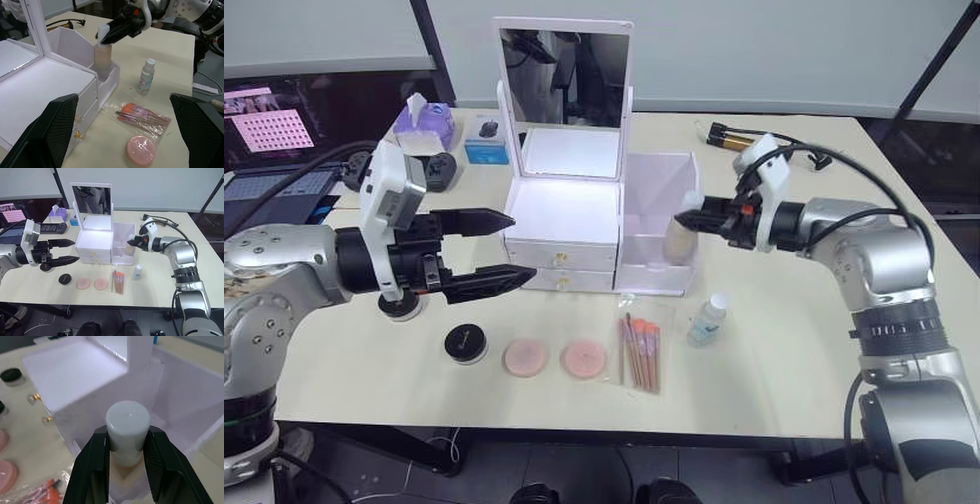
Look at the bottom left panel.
### What's the actual width across the white cap at 127,426, in centimetres?
2.1 centimeters

### Tell me how far into the scene the white cap at 127,426 sits, measured from the camera.
1. 7.4 centimeters
2. 15.7 centimeters
1

